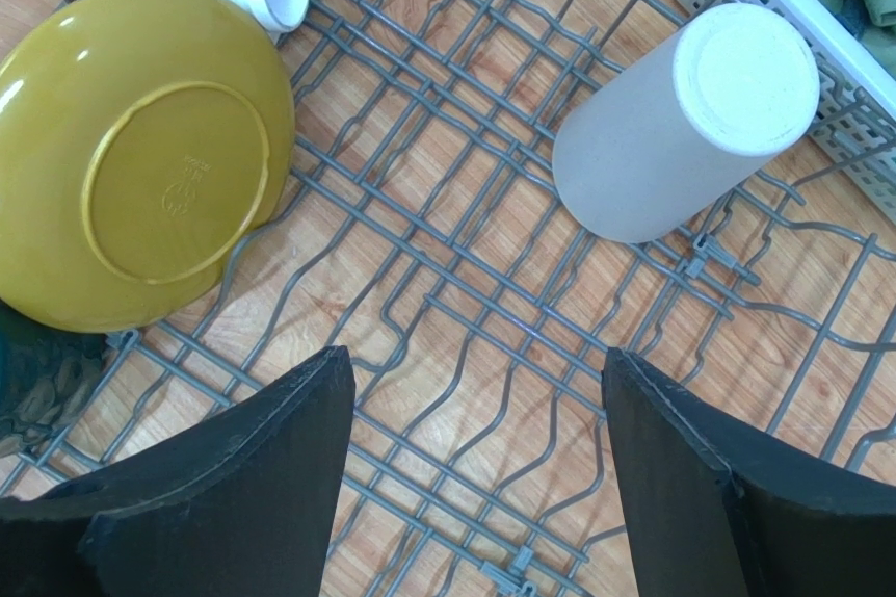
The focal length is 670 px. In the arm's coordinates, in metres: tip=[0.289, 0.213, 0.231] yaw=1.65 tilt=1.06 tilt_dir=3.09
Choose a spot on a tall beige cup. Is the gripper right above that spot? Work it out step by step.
Tall beige cup: at (685, 119)
Going straight down, the gripper lands at: (395, 385)
Error right in the image: about 0.094 m
Error up in the image: about 0.095 m
Image right, in the arm's axes = (cos(yaw), sin(yaw)) = (cos(1.65), sin(1.65)) = (-0.079, 0.997)
Image up, in the arm's axes = (-sin(yaw), cos(yaw)) = (-0.997, -0.079)
Move = error right * image right + error up * image up = 0.094 * (-0.079, 0.997) + 0.095 * (-0.997, -0.079) = (-0.102, 0.086) m
Goal = tip + move = (0.289, 0.213) + (-0.102, 0.086) = (0.187, 0.299) m
Length of the move = sqrt((-0.102)^2 + 0.086^2) = 0.133 m
Lined up (within 0.02 m)? 0.133 >= 0.02, so no
